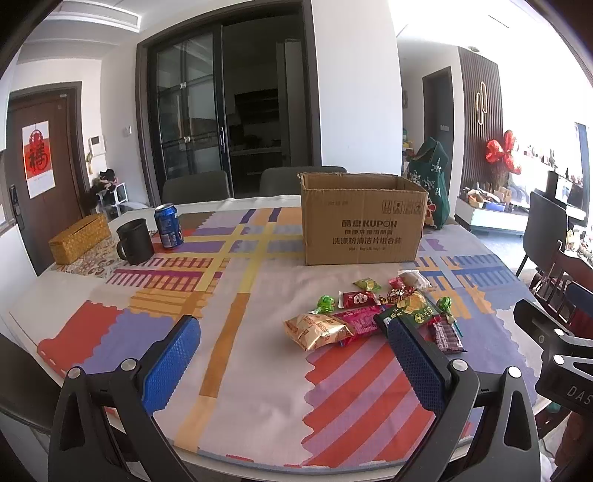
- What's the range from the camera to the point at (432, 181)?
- about 512 millimetres
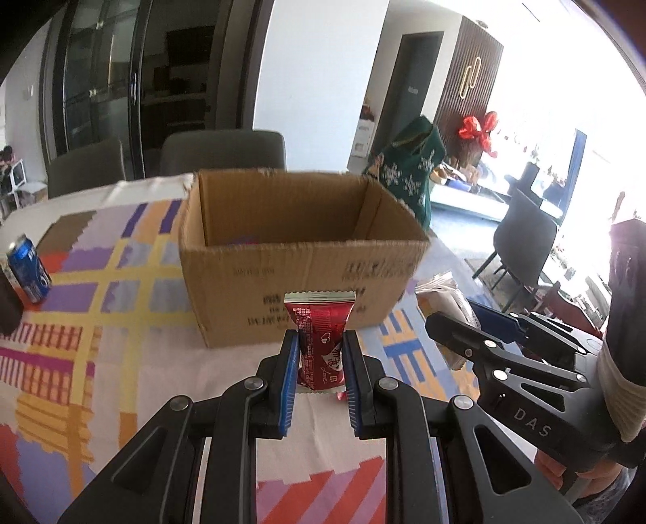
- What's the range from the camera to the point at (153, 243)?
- about 364 millimetres
